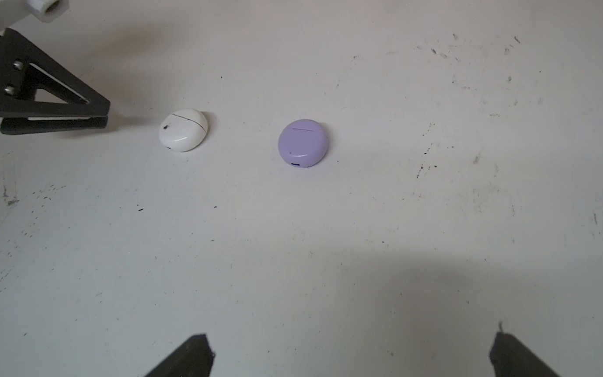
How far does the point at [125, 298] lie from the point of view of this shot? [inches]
~10.8 inches
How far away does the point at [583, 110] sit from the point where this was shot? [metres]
~0.244 metres
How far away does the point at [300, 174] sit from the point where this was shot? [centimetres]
~29.1 centimetres
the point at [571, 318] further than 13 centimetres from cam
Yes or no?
Yes
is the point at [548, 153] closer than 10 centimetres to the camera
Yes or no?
No
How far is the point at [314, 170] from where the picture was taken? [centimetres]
~29.0 centimetres
